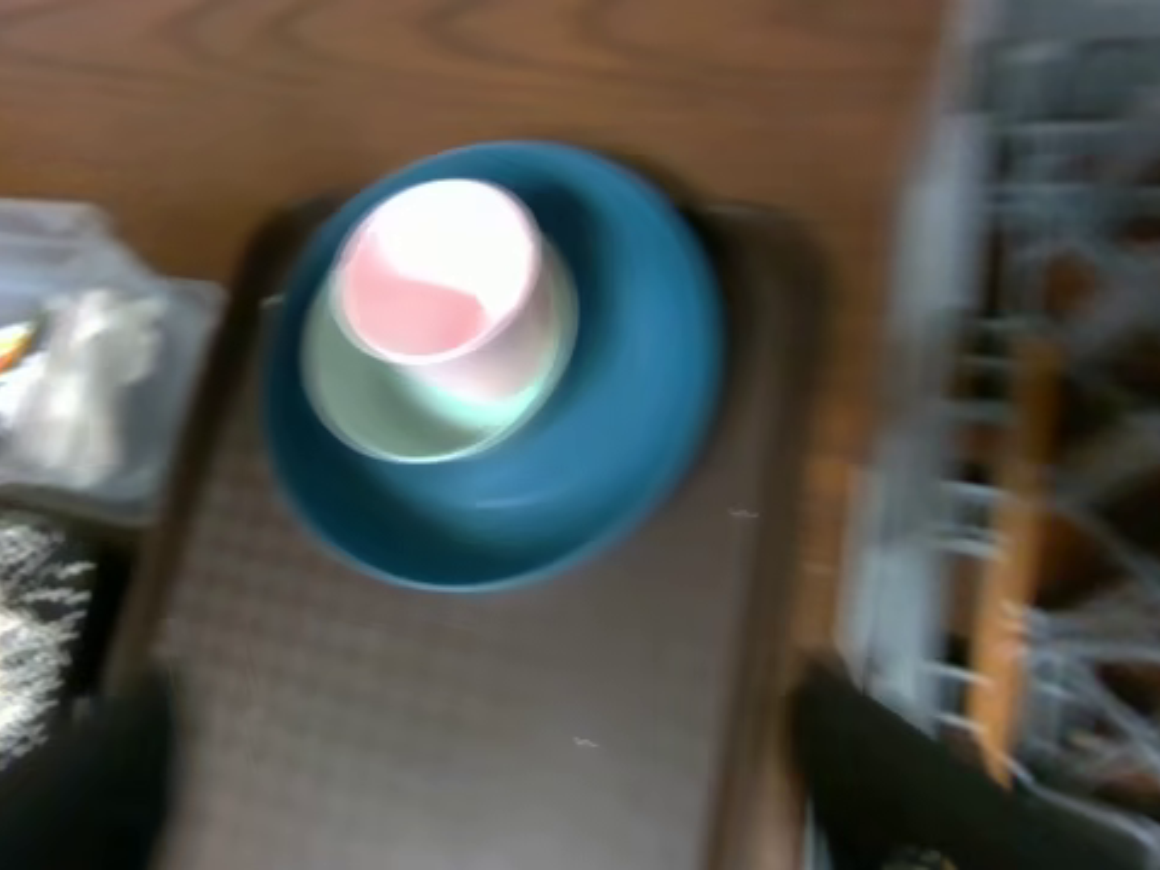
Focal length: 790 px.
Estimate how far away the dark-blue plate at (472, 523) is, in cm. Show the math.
Actual span ≈ 20.2 cm
Edge pixels: (267, 367), (721, 367)
Apparent span = 721 - 267 = 454 px
Distance from the camera = focal length · actual span / apparent span = 790 · 20.2 / 454 = 35.1 cm
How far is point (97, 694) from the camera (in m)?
0.39
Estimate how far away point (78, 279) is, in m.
0.46
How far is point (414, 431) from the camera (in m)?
0.36
